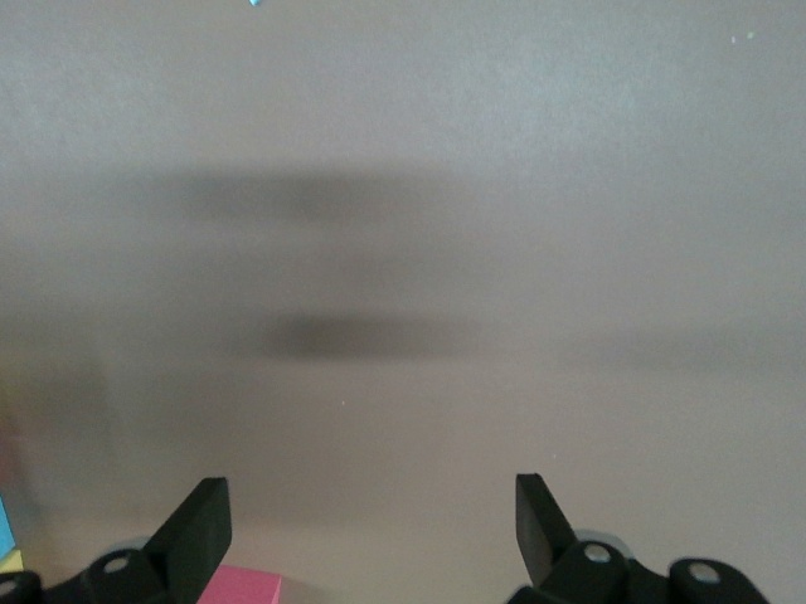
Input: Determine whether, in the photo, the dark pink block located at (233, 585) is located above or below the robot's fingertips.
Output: below
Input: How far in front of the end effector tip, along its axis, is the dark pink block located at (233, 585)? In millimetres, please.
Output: 215
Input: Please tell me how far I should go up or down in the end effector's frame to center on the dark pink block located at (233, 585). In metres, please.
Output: down: 0.199
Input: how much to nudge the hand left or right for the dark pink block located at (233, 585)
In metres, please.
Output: left: 0.129
